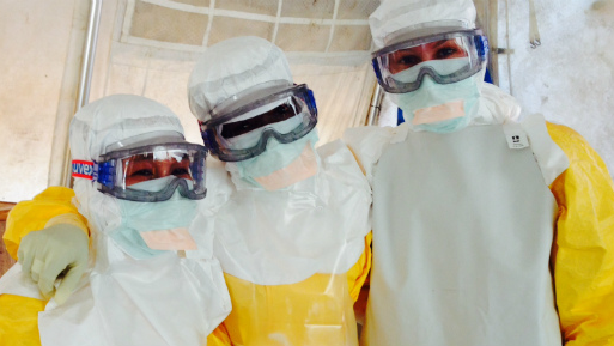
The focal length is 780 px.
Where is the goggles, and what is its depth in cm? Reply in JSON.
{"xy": [149, 171], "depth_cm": 115.7}
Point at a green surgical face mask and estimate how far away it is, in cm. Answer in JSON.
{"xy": [150, 220], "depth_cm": 117.2}
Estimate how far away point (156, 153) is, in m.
1.142
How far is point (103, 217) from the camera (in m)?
1.174
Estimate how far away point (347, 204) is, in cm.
123.5
